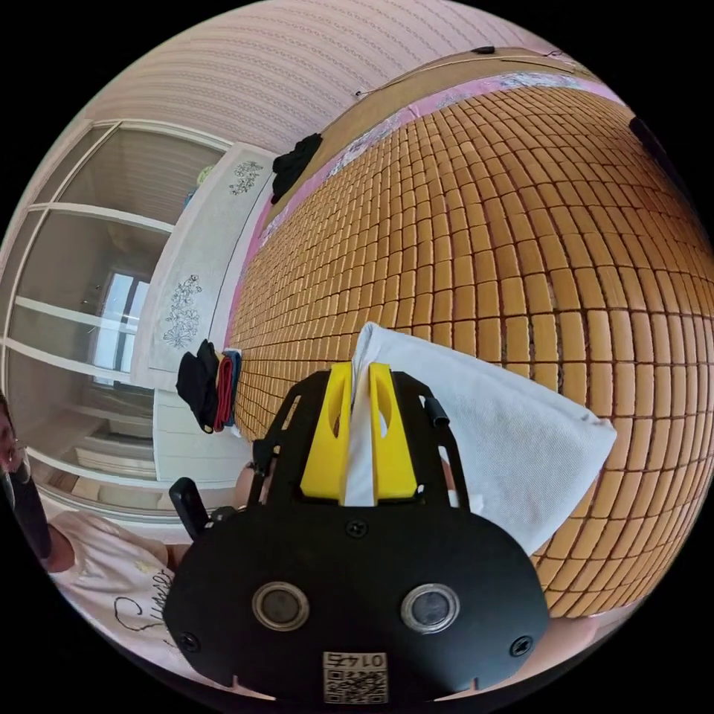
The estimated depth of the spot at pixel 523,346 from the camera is 126 millimetres.
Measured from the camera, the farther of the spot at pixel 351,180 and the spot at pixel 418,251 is the spot at pixel 351,180.
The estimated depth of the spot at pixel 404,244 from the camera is 232 millimetres.
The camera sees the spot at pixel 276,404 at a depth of 388 millimetres.
